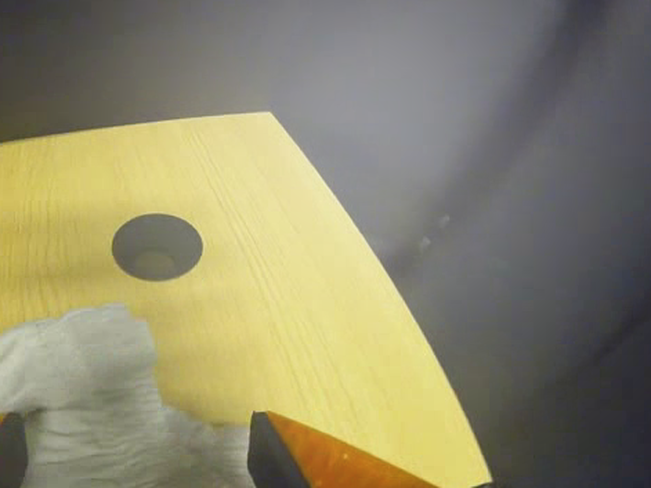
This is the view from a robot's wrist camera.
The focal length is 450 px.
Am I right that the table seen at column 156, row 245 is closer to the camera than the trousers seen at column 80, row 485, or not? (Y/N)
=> N
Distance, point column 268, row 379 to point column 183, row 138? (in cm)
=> It's about 24.4cm.
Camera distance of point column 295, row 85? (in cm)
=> Depth: 39.5cm.
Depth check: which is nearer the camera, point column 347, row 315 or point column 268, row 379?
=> I'd say point column 268, row 379.
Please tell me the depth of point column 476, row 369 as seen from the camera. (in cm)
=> Its depth is about 44.6cm.
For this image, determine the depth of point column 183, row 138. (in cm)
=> Approximately 35.6cm.
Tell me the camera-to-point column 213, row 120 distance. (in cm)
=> I'd estimate 38.6cm.
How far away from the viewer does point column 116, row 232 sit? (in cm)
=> 26.0cm or so.
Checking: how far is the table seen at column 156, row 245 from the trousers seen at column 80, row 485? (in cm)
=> Roughly 17.2cm.
